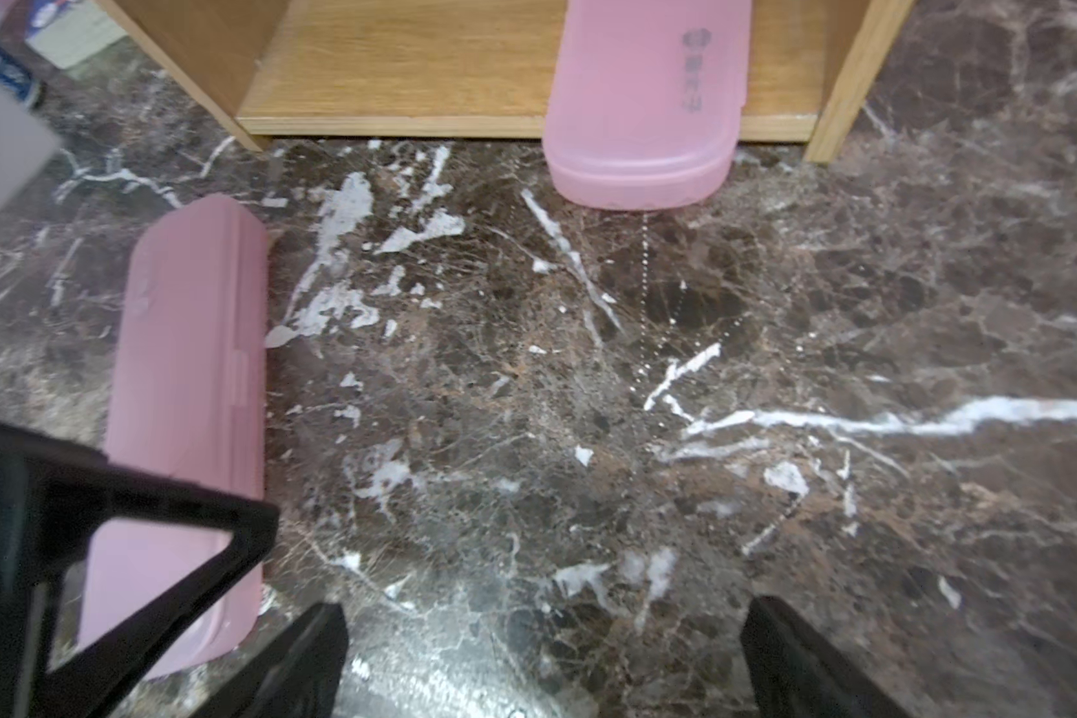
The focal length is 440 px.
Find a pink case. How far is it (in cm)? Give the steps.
Pixel: (651, 76)
Edge pixels: (551, 92), (743, 103)
Size in the image = √((743 − 551)² + (103 − 92)²) = 192 px
Real size ≈ 7.4 cm
Depth = focal length × real size ÷ size in the image = 440 × 7.4 ÷ 192 = 17.0 cm
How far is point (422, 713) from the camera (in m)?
0.16
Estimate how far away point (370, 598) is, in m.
0.17
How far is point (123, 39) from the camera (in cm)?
35.1
